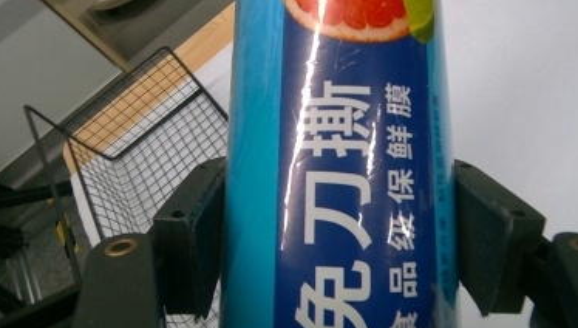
Q1. Does the spot at pixel (249, 44) or the spot at pixel (2, 161) sit farther from the camera?
A1. the spot at pixel (2, 161)

Q2. Depth to the spot at pixel (507, 260), please. Report lengths in mm.
A2. 68 mm

Q3. How do the spot at pixel (499, 23) and the spot at pixel (333, 288) compare, which is closer to the camera?
A3. the spot at pixel (333, 288)

Q4. Please report the distance between the lens and the spot at pixel (149, 124). Report lengths in mm.
A4. 432 mm

Q5. Need depth of the spot at pixel (414, 98) from the camera. Report lengths in mm.
A5. 72 mm

Q6. need distance the spot at pixel (2, 161) to the spot at pixel (499, 23)
Report lengths in mm.
A6. 1692 mm

